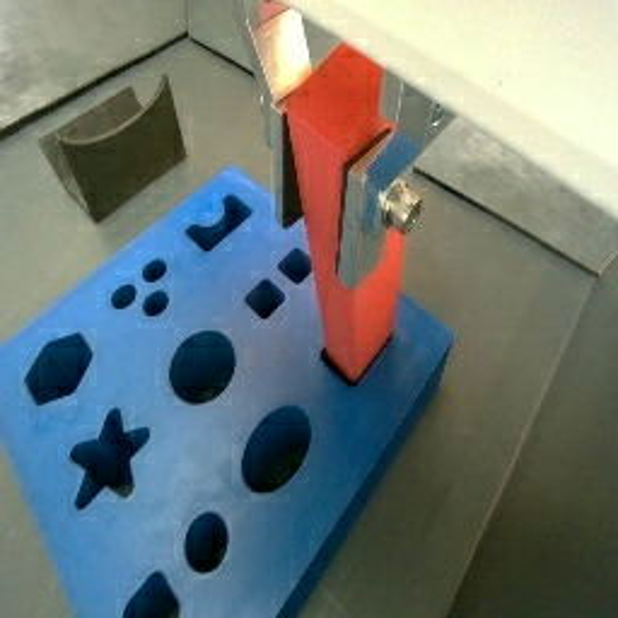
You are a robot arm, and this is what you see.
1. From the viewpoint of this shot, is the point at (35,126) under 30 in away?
yep
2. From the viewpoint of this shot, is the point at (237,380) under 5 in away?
nope
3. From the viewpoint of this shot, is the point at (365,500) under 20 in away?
yep
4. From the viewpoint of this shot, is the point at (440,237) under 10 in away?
nope
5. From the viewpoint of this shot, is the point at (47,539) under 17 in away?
yep
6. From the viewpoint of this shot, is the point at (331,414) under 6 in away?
nope
